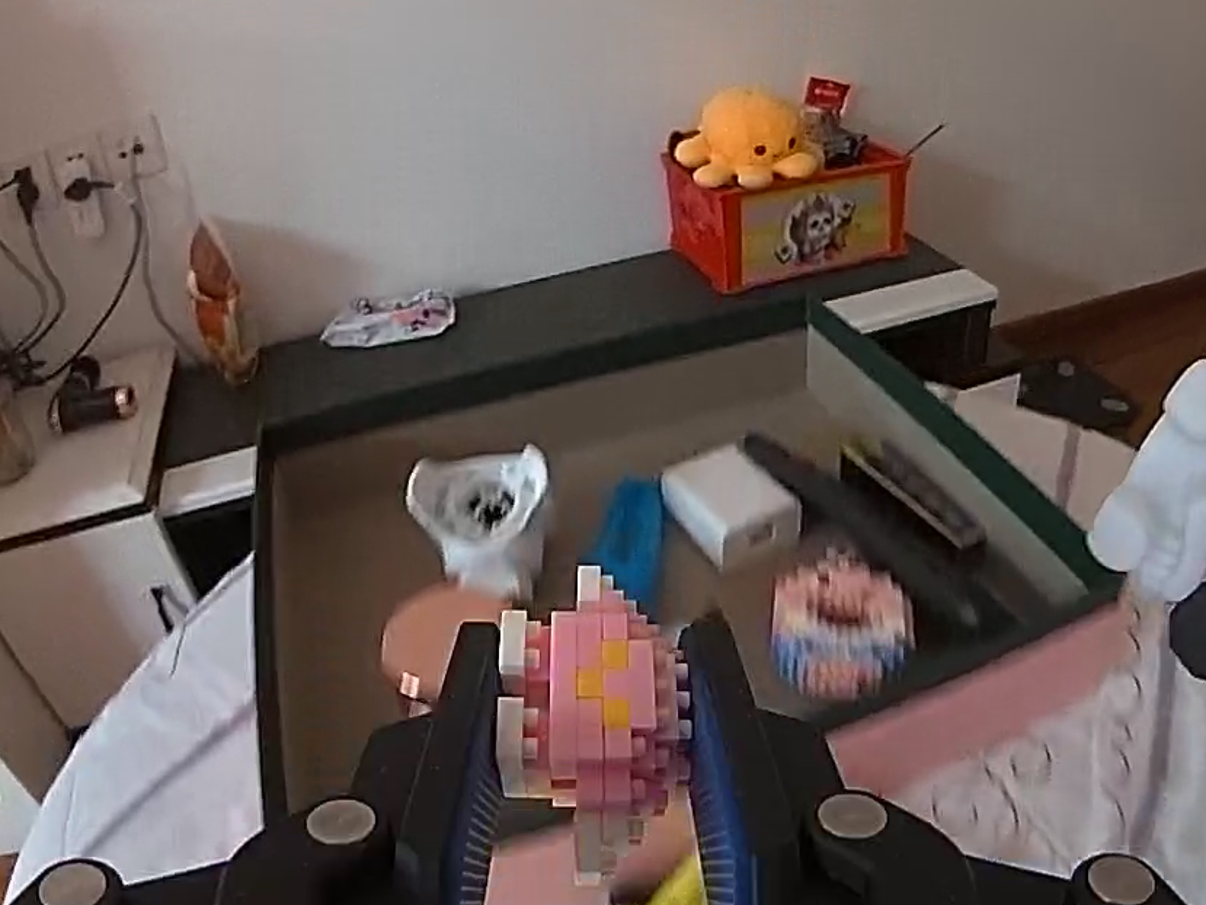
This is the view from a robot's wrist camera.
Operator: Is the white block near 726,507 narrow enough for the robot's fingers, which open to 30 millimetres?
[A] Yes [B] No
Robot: [B] No
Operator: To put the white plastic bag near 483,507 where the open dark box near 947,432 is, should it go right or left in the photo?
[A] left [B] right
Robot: [B] right
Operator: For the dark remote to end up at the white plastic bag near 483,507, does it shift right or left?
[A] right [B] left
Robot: [B] left
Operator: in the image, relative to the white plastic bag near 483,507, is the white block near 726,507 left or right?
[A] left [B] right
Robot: [B] right
